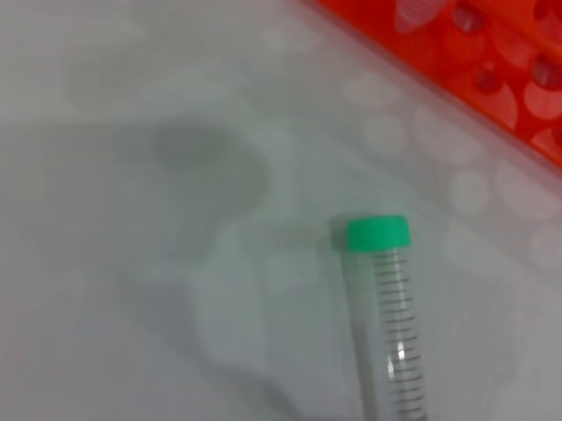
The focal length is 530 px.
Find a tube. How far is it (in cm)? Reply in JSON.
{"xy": [388, 324], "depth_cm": 19.5}
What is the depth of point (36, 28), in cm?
19.4
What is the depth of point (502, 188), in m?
0.207
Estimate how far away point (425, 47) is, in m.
0.192
